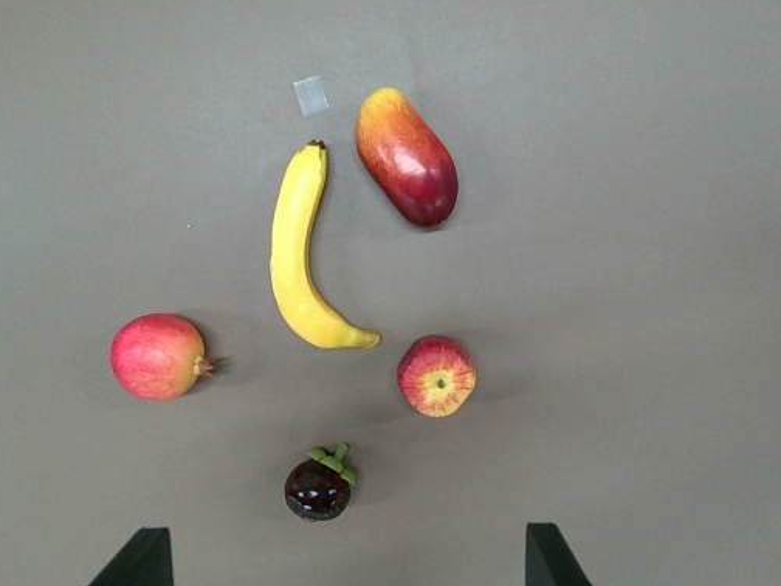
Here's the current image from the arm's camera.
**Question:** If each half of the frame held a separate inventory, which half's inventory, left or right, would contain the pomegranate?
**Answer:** left

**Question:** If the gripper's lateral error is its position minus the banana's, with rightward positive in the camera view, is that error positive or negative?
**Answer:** positive

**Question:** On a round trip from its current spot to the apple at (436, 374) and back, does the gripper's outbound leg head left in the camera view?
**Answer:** no

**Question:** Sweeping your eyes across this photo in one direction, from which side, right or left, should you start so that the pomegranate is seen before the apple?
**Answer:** left

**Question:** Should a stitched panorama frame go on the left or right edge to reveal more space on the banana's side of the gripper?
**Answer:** left

